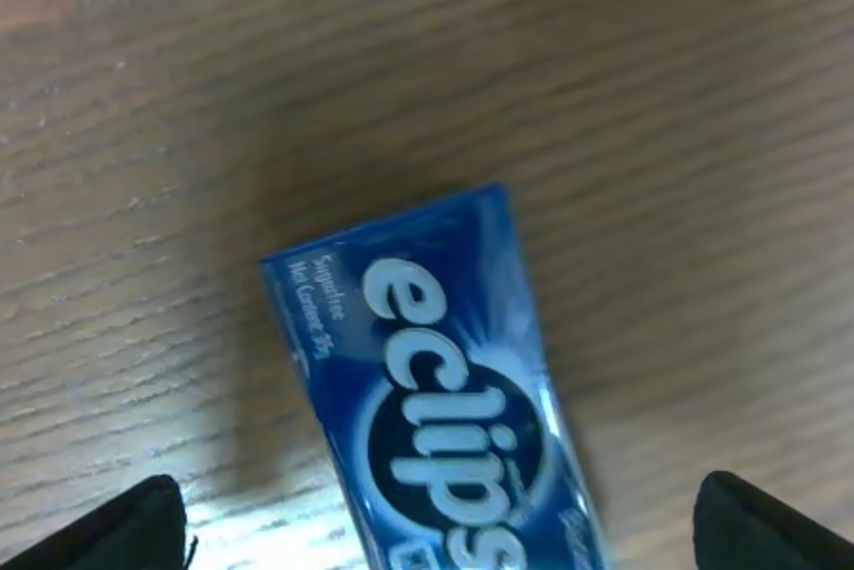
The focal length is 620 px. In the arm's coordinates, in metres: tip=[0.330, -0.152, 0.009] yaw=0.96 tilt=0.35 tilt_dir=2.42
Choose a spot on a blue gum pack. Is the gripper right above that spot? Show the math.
Blue gum pack: at (437, 431)
Where the gripper would land: (429, 523)
Error right in the image ≈ 0.000 m
Error up in the image ≈ 0.015 m
Image right, in the arm's axes = (cos(yaw), sin(yaw)) = (cos(0.96), sin(0.96)) = (0.574, 0.819)
Image up, in the arm's axes = (-sin(yaw), cos(yaw)) = (-0.819, 0.574)
Move = error right * image right + error up * image up = 0.000 * (0.574, 0.819) + 0.015 * (-0.819, 0.574) = (-0.012, 0.009) m
Goal = tip + move = (0.330, -0.152) + (-0.012, 0.009) = (0.318, -0.143) m
Distance to move = sqrt((-0.012)^2 + 0.009^2) = 0.015 m
Lined up (within 0.02 m)? 0.015 < 0.02, so yes
